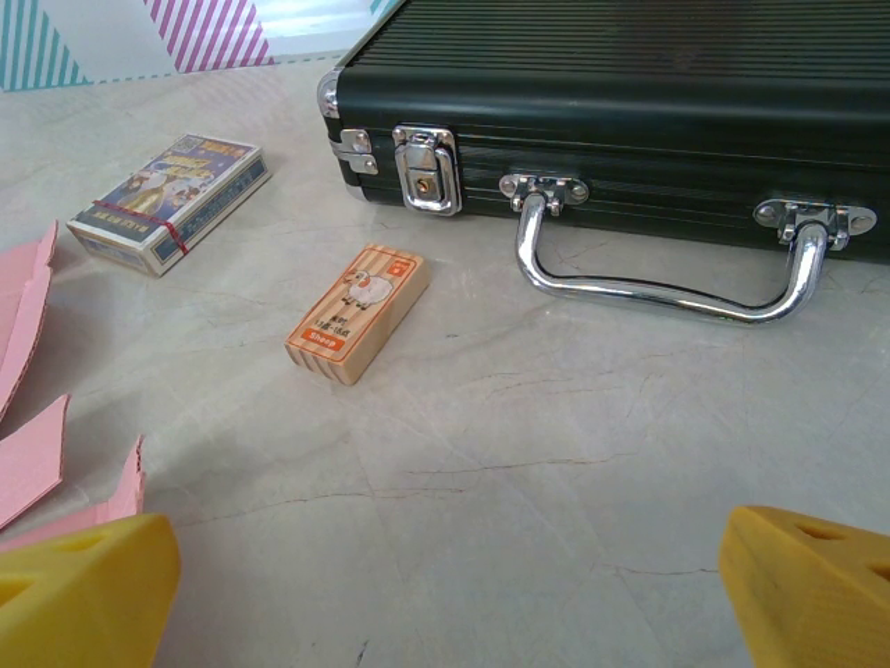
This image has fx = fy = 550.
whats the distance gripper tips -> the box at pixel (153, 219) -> 24.0 centimetres
